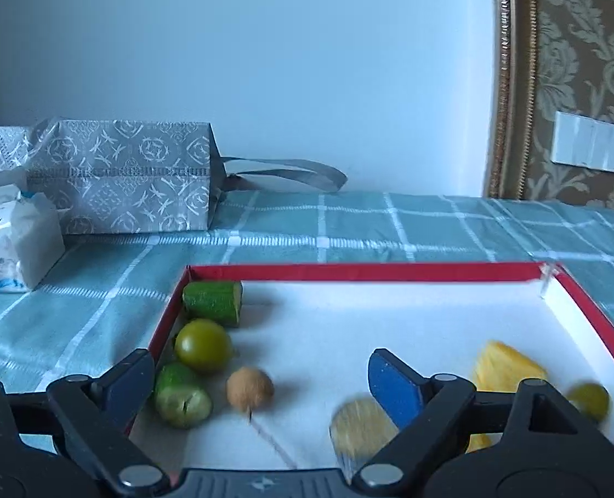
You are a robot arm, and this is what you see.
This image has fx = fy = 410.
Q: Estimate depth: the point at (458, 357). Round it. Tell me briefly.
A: Estimated at 27 cm.
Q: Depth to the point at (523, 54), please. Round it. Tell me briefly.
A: I'd say 54 cm.
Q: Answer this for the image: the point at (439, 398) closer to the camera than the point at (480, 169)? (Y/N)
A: Y.
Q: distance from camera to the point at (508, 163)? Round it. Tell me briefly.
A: It's roughly 62 cm from the lens.
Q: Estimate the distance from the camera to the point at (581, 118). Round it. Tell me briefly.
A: Somewhere near 58 cm.
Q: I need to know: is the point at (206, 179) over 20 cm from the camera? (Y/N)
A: Y.
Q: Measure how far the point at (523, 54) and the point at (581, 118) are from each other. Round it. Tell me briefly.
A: About 16 cm.
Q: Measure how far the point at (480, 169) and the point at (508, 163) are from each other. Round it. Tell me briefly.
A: Somewhere around 5 cm.
